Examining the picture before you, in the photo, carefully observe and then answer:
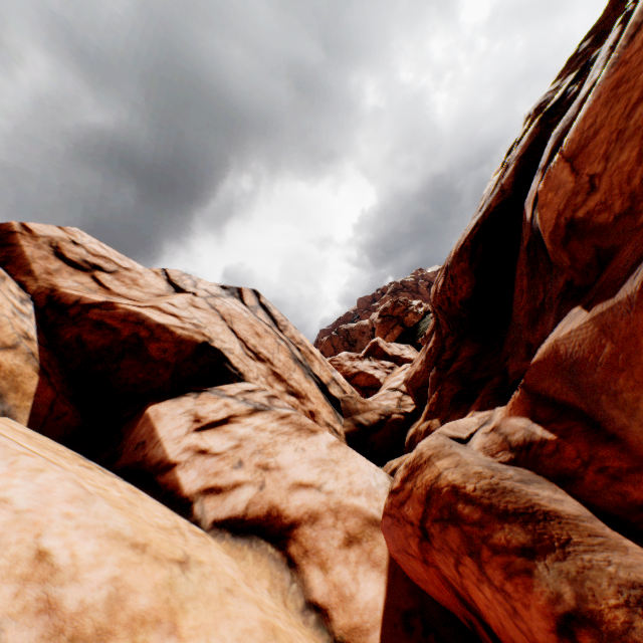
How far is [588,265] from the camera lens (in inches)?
191

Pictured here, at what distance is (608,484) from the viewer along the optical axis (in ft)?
10.9

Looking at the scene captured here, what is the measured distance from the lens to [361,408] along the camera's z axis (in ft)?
59.1

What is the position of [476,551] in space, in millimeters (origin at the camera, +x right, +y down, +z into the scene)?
(1634, 2417, 3385)

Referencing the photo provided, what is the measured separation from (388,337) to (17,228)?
67475mm

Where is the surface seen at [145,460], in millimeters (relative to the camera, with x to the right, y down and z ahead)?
(-4268, 3368, 7781)

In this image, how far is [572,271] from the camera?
5.35m

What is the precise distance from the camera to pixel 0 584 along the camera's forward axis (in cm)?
230

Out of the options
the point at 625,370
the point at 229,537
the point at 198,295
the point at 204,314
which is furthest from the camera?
the point at 198,295

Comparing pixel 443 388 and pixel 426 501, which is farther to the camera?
pixel 443 388

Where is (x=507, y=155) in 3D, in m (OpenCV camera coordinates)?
(8.83, -7.88, 15.23)

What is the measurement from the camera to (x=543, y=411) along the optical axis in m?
4.39

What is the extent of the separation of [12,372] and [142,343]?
3099 mm

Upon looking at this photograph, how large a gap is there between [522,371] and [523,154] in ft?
18.4

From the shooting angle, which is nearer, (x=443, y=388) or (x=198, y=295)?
(x=443, y=388)

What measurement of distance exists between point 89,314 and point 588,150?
42.8 ft

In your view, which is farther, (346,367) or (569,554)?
(346,367)

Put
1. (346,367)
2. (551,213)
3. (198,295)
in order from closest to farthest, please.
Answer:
(551,213)
(198,295)
(346,367)

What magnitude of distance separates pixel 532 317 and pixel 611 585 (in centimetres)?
555

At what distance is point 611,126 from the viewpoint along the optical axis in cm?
408

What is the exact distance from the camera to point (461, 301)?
11.1m

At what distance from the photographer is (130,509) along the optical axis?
4.50m

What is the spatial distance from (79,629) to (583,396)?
5.30 metres
